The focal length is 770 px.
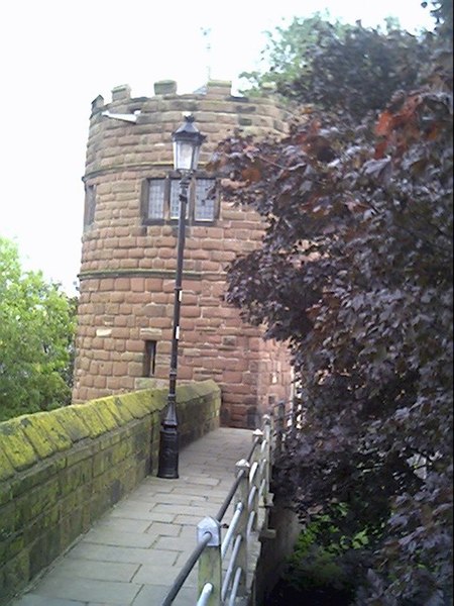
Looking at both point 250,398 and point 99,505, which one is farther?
point 250,398

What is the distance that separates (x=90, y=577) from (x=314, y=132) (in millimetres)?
3373

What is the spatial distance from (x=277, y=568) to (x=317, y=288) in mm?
4956

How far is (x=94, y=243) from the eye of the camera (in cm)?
1653

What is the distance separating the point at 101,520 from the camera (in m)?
6.71

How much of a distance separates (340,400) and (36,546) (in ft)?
10.3

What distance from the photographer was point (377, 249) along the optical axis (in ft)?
9.02

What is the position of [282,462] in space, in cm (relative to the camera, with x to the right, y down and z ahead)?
(67, 191, 925)

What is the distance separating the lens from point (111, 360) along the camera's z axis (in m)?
15.8

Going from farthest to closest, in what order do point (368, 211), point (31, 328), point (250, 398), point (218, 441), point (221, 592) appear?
1. point (31, 328)
2. point (250, 398)
3. point (218, 441)
4. point (221, 592)
5. point (368, 211)

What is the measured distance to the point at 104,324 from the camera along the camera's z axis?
52.5ft

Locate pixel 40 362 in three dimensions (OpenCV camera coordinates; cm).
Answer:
(-661, 210, 2741)

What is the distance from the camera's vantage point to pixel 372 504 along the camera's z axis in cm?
698

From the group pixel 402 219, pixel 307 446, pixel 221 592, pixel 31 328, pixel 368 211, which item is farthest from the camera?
pixel 31 328

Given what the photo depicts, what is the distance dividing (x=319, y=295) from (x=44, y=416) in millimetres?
3206

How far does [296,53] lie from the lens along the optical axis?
9.49 metres

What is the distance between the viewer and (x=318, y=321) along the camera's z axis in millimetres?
5309

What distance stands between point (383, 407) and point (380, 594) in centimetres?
264

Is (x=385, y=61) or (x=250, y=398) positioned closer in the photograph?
(x=385, y=61)

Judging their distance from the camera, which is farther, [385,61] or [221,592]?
[385,61]

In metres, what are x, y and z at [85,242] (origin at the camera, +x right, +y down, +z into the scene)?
(-3.11, -1.32, 16.95)

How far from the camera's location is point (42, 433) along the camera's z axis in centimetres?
538

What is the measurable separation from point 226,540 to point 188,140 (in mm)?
5910
